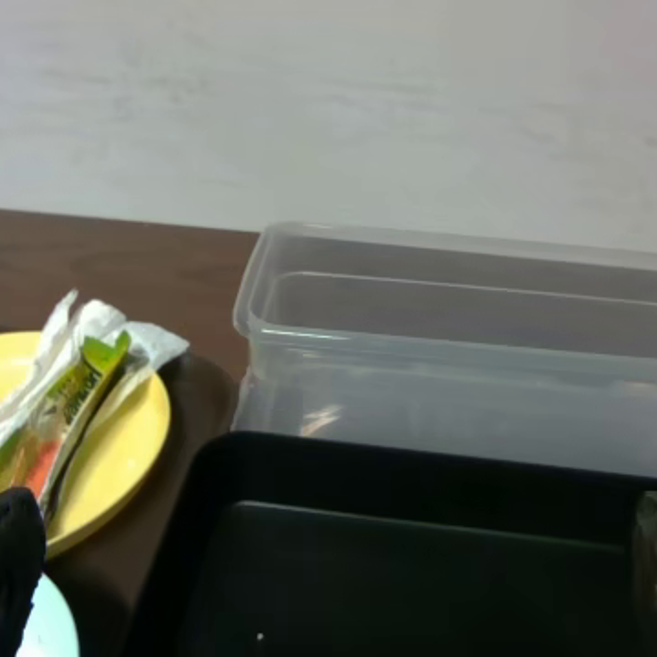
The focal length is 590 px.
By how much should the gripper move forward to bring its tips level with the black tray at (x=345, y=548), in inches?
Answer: About 5.7 inches.
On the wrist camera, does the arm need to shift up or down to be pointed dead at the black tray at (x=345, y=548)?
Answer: Down.
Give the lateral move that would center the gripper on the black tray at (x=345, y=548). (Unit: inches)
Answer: 0.3 inches right.
